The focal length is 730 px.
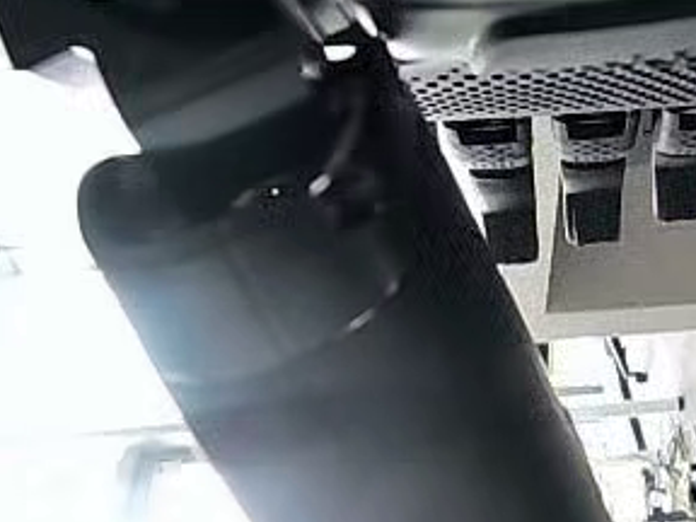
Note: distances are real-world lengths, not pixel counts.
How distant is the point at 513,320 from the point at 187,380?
1.28 inches

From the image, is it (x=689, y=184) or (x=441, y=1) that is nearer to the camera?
(x=441, y=1)

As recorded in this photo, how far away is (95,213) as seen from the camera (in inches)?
2.78

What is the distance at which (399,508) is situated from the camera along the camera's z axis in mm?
72

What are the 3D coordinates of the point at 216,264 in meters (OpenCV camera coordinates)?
(-0.011, 0.000, 0.067)

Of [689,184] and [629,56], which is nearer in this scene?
[629,56]

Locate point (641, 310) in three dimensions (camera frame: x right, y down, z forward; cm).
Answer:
(32.7, 5.6, 77.7)

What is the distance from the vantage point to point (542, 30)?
0.194 ft

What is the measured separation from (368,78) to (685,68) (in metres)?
0.047

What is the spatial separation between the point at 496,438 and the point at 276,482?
22mm

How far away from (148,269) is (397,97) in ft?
0.086

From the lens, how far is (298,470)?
0.072 meters

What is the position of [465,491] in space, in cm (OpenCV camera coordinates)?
(1.2, 2.3, 7.1)

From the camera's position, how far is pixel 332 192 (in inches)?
2.54

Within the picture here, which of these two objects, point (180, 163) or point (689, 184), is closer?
point (180, 163)

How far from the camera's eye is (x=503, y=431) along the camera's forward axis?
0.233 ft

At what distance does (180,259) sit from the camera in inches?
2.62

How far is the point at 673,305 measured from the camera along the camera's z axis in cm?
77.3

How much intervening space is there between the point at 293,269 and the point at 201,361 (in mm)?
13

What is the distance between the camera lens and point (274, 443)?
72 millimetres
